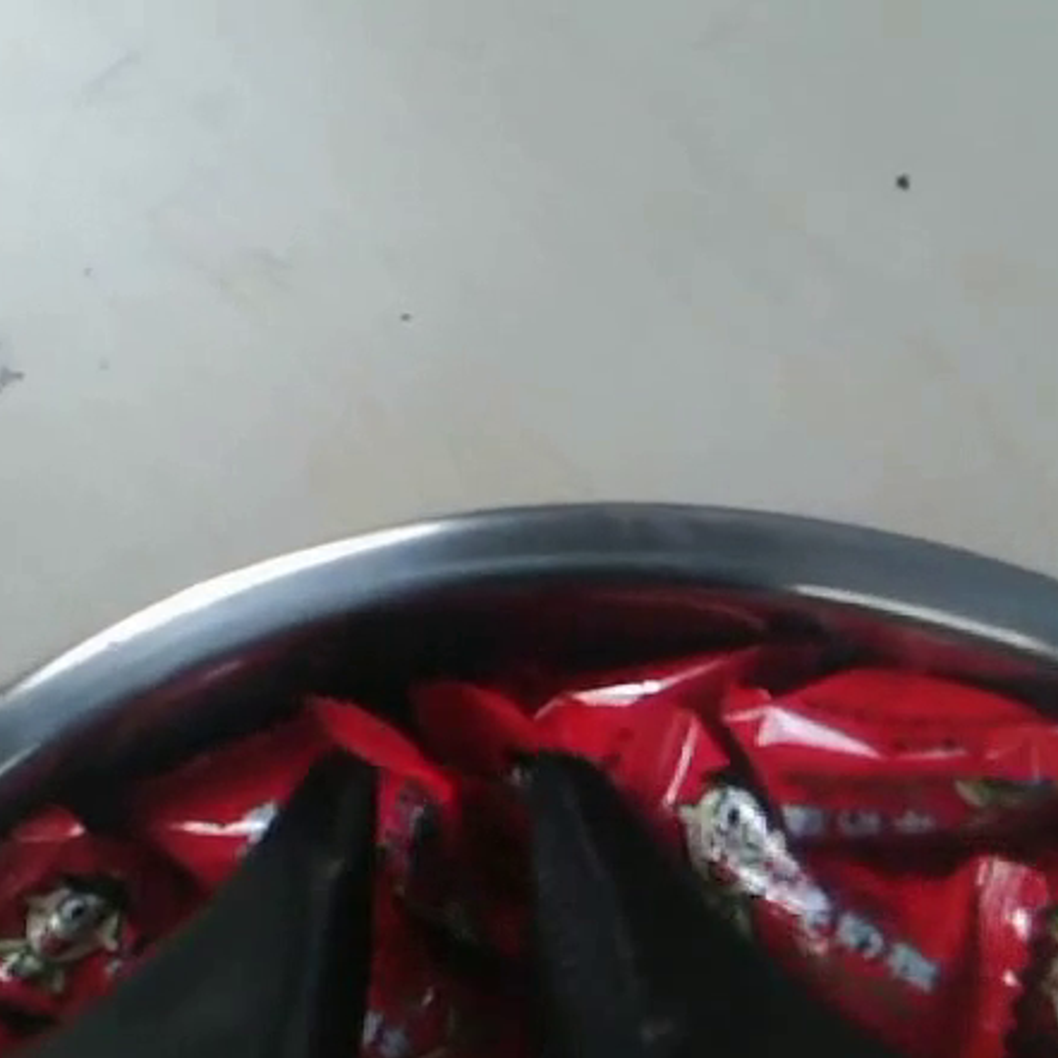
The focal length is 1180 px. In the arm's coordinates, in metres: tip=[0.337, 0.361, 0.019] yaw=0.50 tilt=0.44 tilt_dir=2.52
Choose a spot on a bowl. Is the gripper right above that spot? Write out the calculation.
Bowl: at (566, 585)
Going straight down, the gripper lands at: (466, 818)
Gap right in the image ≈ 0.012 m
Gap up in the image ≈ 0.026 m
Image right, in the arm's axes = (cos(yaw), sin(yaw)) = (cos(0.50), sin(0.50)) = (0.878, 0.479)
Image up, in the arm's axes = (-sin(yaw), cos(yaw)) = (-0.479, 0.878)
Move = gap right × image right + gap up × image up = 0.012 × (0.878, 0.479) + 0.026 × (-0.479, 0.878) = (-0.002, 0.029) m
Goal = tip + move = (0.337, 0.361) + (-0.002, 0.029) = (0.335, 0.390) m
Distance to move = √((-0.002)² + 0.029²) = 0.029 m
Lined up (within 0.02 m)? 0.029 ≥ 0.02, so no
